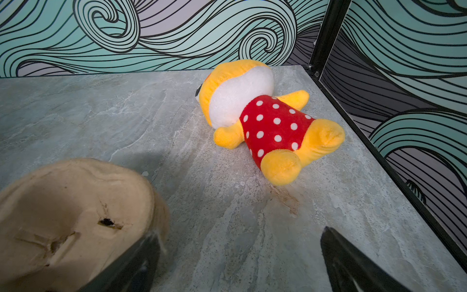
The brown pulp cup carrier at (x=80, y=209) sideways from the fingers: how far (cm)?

left: 12.9

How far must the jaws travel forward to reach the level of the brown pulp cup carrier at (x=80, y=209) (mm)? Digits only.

37

